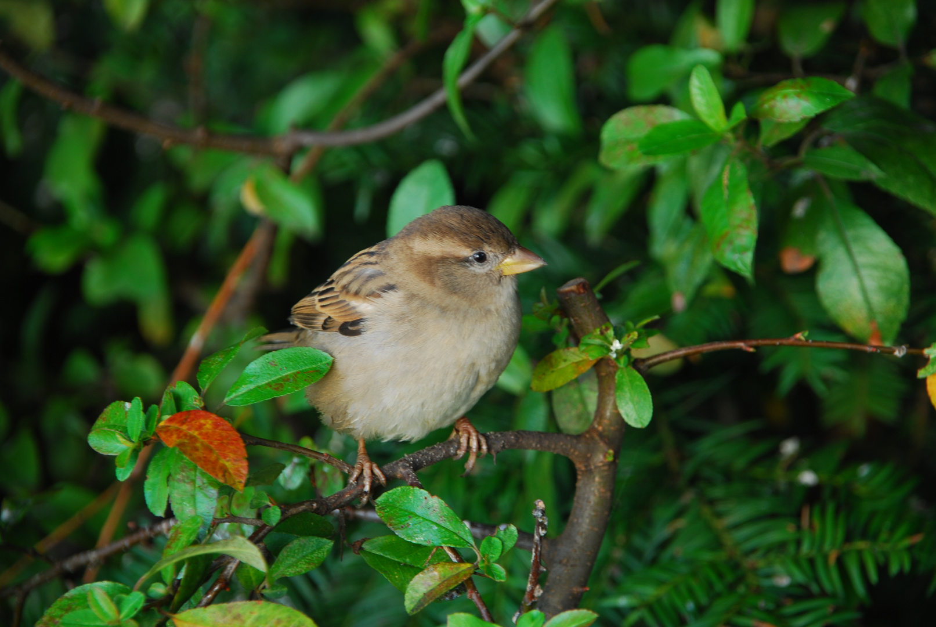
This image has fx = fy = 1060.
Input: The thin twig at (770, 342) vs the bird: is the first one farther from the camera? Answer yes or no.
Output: No
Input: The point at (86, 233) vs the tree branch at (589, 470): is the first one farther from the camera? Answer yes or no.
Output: Yes
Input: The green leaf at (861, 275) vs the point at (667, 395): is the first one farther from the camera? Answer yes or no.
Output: No
